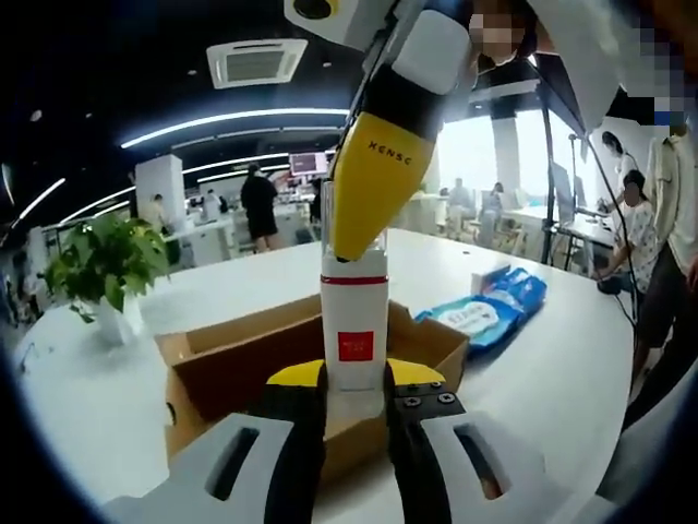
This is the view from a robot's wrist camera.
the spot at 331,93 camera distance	127.8 in
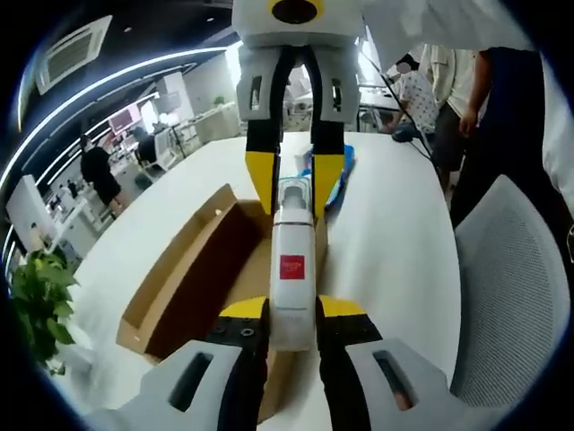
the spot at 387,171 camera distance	18.2 in
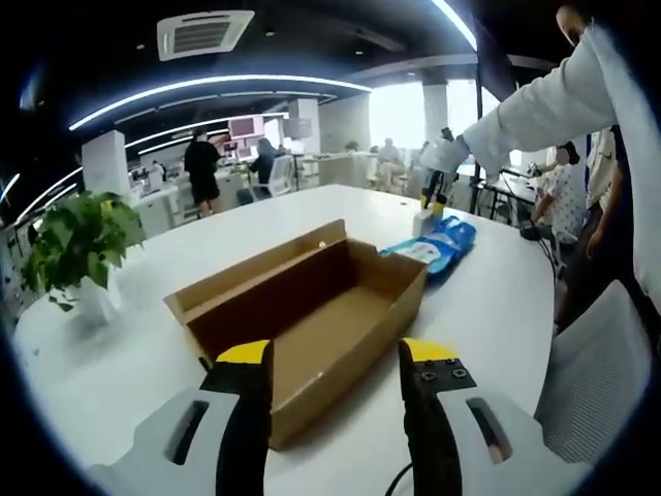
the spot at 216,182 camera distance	93.7 in
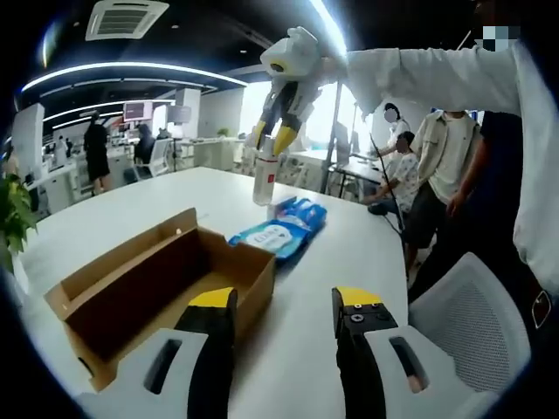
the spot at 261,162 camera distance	11.5 in
